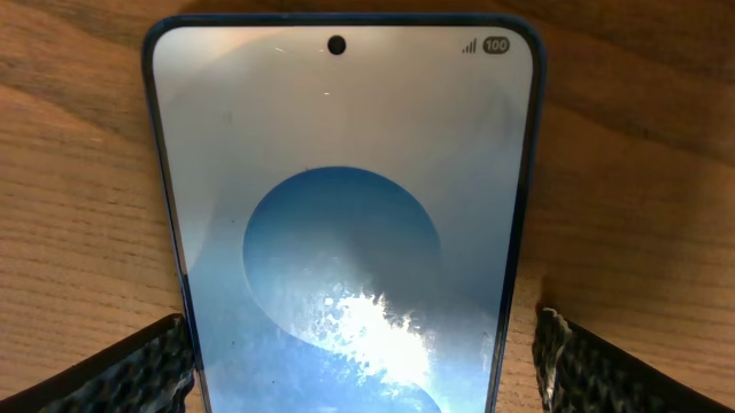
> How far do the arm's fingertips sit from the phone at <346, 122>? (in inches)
2.2 in
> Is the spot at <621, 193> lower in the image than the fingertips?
no
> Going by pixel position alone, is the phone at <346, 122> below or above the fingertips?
above
